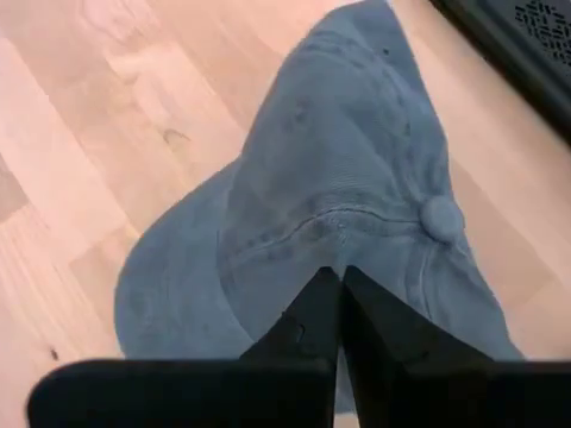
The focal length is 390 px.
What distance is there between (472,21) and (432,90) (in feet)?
0.18

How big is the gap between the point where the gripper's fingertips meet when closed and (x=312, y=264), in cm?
0.8

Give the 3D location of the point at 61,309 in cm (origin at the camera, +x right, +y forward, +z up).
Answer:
(-13.9, 24.0, -5.9)

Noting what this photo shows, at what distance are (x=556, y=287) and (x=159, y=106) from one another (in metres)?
0.28

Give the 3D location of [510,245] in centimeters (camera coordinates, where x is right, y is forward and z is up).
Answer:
(14.1, 23.4, -2.0)

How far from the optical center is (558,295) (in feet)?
0.74

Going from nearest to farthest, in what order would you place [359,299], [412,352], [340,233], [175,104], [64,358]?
[412,352], [359,299], [340,233], [64,358], [175,104]

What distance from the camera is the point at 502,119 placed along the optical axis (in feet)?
0.82

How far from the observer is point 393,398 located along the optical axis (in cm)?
5.9

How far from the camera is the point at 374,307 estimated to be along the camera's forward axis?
77 millimetres

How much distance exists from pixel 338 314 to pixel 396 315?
0.01 m

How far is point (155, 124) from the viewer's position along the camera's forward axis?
0.869 feet

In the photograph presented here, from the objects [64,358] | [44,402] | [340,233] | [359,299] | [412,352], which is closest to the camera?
[44,402]

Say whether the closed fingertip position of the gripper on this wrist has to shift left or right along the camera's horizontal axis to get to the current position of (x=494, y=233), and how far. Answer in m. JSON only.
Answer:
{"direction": "right", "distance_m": 0.118}

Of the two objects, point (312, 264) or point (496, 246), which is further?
point (496, 246)

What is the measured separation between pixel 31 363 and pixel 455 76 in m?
0.33

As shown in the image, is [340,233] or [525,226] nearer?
[340,233]

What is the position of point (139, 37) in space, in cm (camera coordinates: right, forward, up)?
(-10.6, 28.1, 12.9)

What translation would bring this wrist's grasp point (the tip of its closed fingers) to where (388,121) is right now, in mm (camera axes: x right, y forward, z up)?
(21, 20, 50)

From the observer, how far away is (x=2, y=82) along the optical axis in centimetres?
27.9

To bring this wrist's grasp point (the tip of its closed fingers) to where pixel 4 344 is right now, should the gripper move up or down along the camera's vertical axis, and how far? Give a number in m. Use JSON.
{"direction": "down", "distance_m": 0.061}

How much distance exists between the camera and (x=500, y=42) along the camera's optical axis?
0.814 feet

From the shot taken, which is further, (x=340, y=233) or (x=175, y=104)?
(x=175, y=104)

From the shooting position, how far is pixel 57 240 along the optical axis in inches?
9.86

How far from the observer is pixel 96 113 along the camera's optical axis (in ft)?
0.88

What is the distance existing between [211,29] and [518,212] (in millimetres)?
245

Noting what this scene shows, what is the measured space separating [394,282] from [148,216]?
0.615 feet
